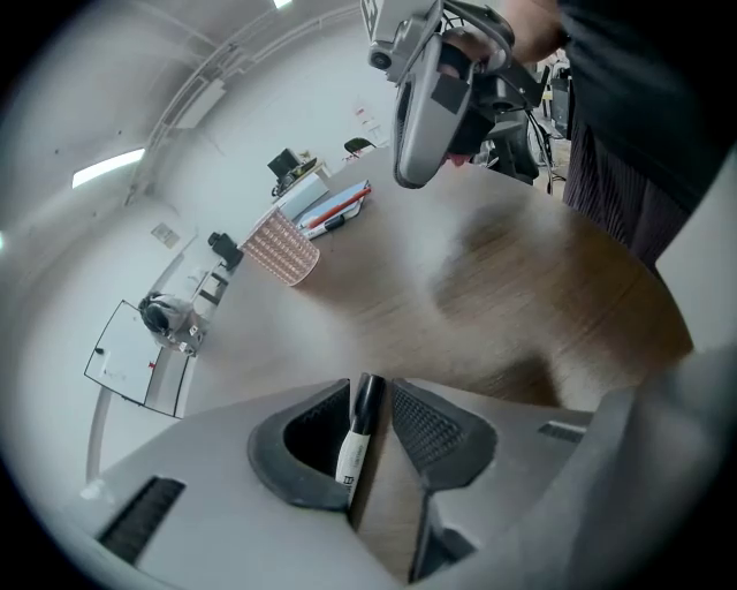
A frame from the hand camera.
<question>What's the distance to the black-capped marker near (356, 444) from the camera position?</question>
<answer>10.6 cm</answer>
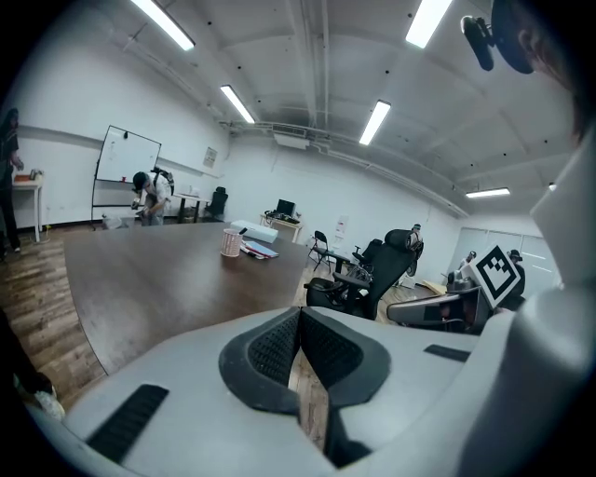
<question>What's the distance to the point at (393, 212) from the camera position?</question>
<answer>360.1 cm</answer>
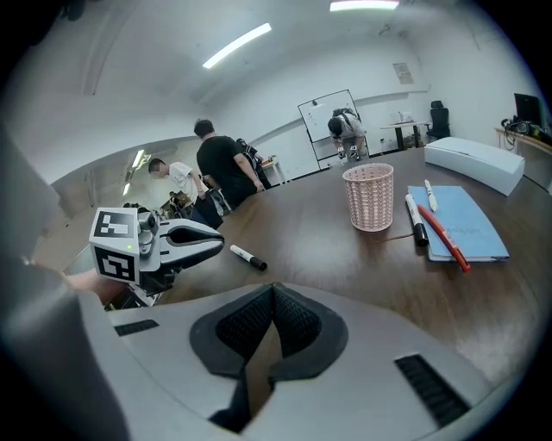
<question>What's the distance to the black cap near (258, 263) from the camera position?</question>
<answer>24.8 cm</answer>
